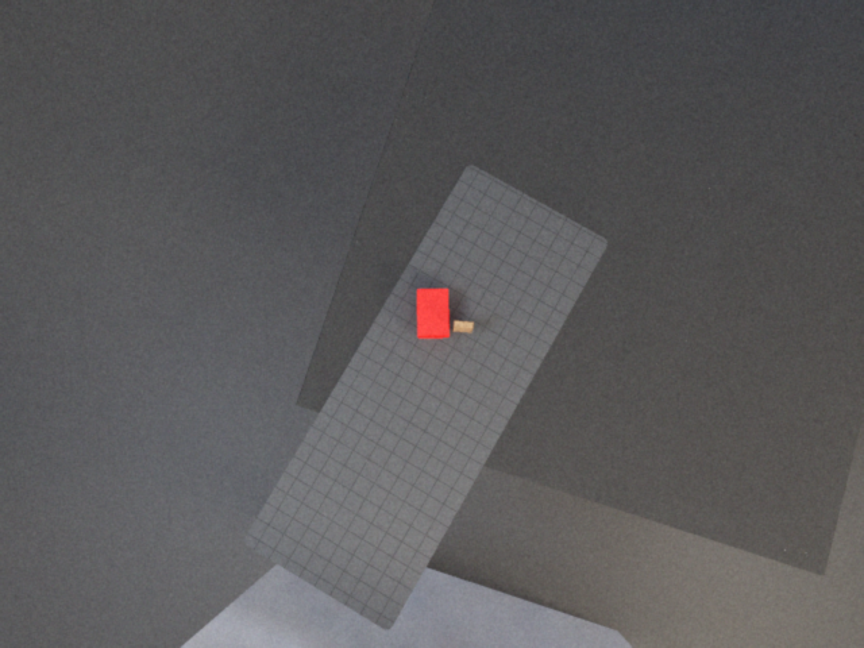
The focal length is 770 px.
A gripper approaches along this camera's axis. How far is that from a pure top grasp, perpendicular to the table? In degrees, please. 8
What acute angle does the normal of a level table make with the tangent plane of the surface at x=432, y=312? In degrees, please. 90
